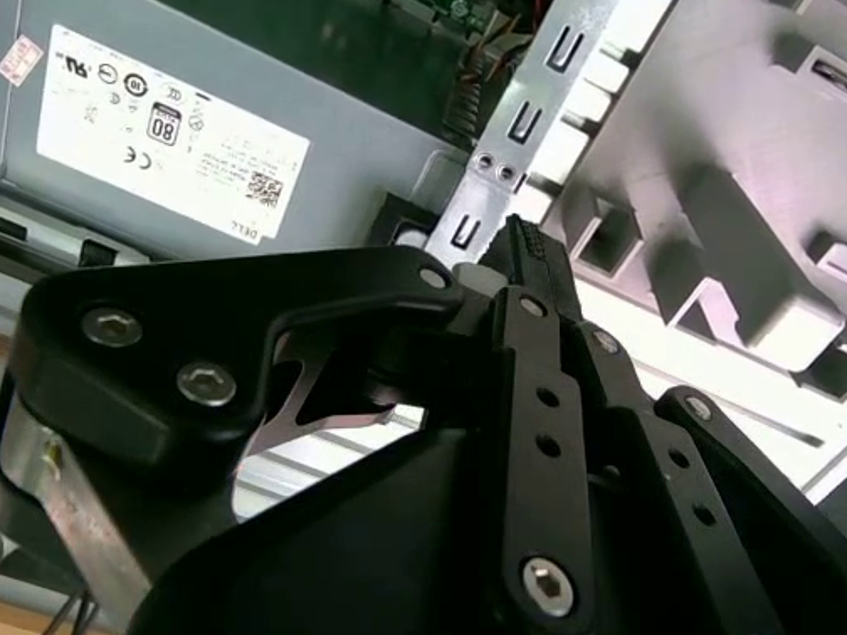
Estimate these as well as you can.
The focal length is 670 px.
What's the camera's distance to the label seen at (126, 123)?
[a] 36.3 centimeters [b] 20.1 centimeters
[b]
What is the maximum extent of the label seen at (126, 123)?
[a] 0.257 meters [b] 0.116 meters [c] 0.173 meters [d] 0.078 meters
[d]
